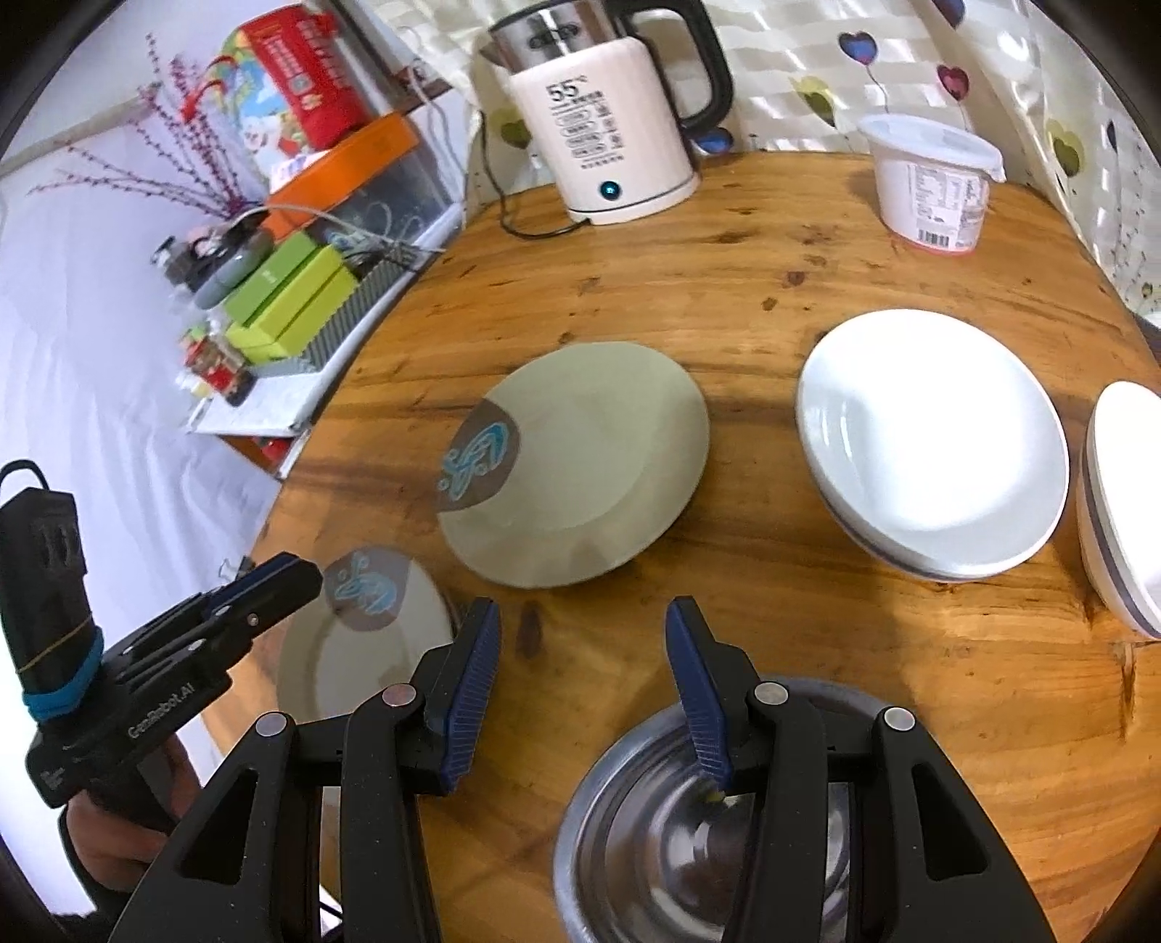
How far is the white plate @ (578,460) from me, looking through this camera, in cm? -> The camera is 23.3cm from the white plate @ (578,460).
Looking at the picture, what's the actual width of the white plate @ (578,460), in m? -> Something like 0.149m.
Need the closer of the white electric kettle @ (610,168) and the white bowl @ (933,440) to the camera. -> It's the white bowl.
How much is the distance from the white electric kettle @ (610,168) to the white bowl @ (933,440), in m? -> roughly 0.347m
